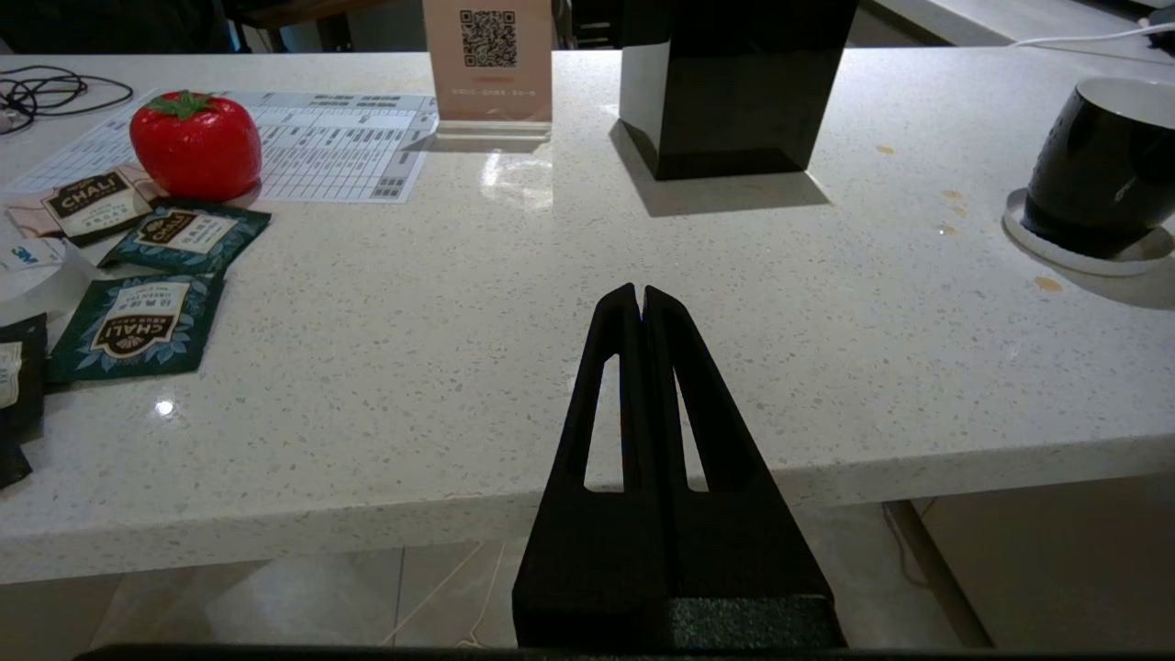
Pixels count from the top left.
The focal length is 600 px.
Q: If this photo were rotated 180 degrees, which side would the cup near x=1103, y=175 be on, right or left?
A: left
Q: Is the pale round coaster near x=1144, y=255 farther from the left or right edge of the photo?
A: left
